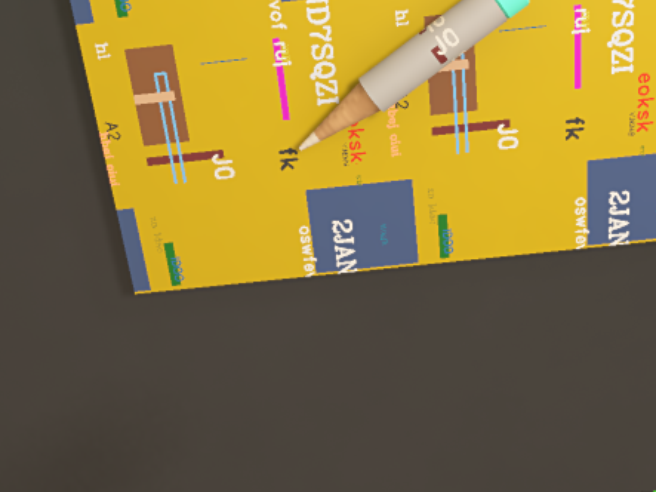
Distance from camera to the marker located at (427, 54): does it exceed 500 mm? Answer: No.
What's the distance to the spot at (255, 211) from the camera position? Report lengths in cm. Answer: 36.7
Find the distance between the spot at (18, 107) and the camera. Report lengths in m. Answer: 0.370
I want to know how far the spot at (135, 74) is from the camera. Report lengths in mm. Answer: 342
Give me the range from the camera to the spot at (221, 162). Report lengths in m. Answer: 0.358
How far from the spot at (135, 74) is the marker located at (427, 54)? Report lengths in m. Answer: 0.113
